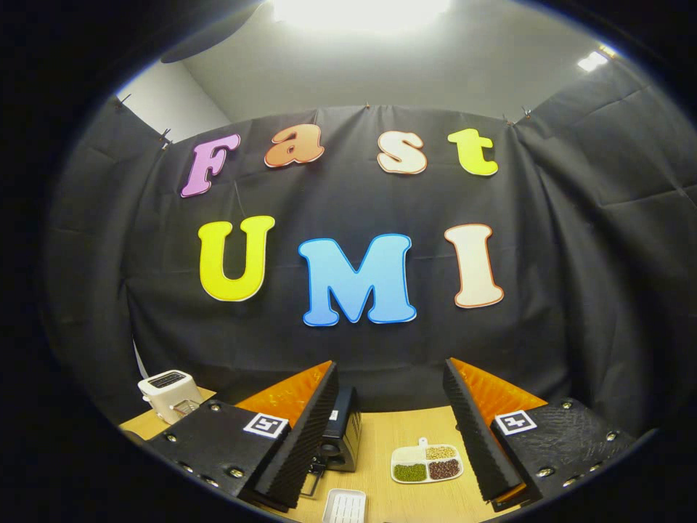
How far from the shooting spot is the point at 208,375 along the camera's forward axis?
65.9 centimetres

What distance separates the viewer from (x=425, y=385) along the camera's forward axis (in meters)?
0.589

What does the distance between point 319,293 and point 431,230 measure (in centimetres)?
40.5

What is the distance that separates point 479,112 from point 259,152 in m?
1.007

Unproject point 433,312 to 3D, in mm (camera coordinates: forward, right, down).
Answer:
(635, 248, 172)

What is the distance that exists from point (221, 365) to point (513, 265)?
108.7 cm

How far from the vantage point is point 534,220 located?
59.7cm

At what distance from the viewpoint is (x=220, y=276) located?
716 mm

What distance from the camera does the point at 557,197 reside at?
521mm

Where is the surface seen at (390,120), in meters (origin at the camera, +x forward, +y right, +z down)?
(0.757, 0.141, -0.639)

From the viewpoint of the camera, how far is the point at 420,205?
0.695m

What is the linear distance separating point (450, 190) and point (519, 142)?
1.530 feet

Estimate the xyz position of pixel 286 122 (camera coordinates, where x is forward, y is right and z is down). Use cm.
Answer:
(78.4, -28.9, -65.3)

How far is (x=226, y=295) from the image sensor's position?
705mm

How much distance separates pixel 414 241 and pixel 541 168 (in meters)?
0.616

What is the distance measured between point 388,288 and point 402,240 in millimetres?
169

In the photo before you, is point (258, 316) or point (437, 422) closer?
point (437, 422)

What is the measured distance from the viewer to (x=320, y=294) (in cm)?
68.1

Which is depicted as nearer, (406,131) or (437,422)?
(437,422)

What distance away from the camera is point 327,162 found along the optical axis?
2.448 feet
